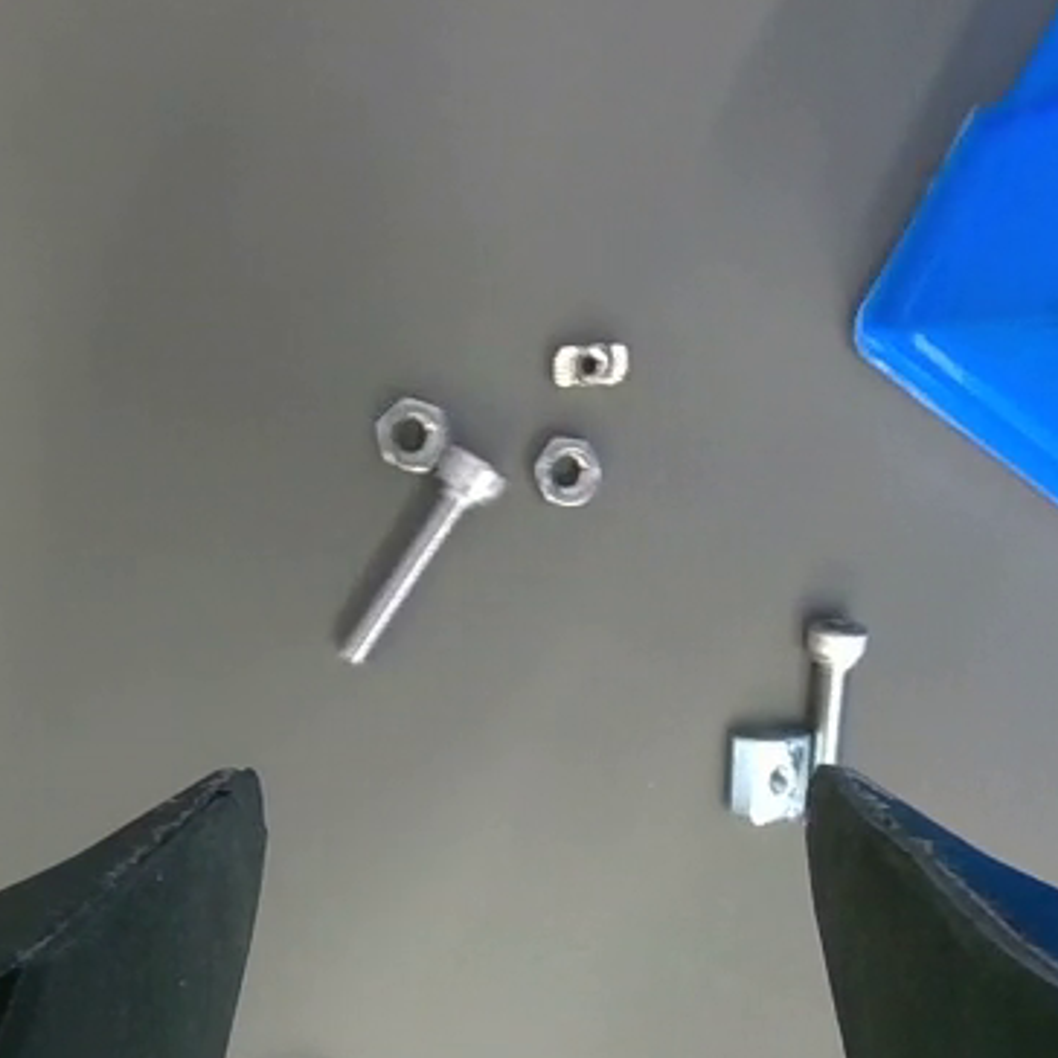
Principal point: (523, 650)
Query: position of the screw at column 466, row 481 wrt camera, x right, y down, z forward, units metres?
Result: -0.011, -0.033, 0.225
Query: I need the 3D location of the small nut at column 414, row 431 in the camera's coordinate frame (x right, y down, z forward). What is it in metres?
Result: -0.022, -0.043, 0.226
